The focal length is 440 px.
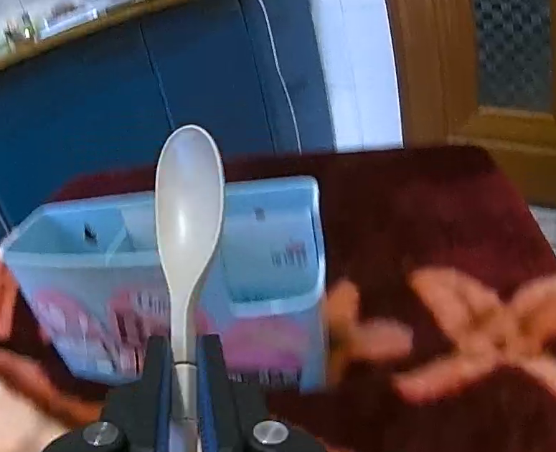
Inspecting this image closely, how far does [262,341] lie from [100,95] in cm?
79.0

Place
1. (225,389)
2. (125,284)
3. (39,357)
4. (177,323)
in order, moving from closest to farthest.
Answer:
(225,389) < (177,323) < (125,284) < (39,357)

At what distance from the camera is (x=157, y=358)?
10.5 cm

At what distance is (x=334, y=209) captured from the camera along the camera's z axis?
16.10 inches

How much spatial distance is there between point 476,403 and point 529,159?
4.247 feet

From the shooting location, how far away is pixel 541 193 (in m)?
1.28

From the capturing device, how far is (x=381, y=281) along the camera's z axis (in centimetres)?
31.7

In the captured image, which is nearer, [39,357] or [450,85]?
[39,357]

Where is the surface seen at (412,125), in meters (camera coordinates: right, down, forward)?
(0.466, -0.331, 1.418)

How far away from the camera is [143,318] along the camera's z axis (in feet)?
0.74

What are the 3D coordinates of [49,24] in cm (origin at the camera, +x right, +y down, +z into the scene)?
(-55.5, -53.0, 93.1)

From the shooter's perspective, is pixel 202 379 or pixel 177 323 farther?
pixel 177 323

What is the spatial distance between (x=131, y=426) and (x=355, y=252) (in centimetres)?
28.7

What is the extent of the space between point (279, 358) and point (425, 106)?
1303mm

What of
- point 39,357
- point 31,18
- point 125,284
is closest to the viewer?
point 125,284

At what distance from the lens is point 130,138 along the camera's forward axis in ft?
3.08

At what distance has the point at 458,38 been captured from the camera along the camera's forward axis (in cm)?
117.8

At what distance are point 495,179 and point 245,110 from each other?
94.4 centimetres

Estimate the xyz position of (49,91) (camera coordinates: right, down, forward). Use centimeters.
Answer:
(-43.2, -26.9, 74.5)

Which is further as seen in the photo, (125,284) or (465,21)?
(465,21)

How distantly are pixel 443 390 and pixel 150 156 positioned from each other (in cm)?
90.0

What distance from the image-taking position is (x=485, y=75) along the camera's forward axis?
3.963ft

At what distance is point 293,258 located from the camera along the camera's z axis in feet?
0.87
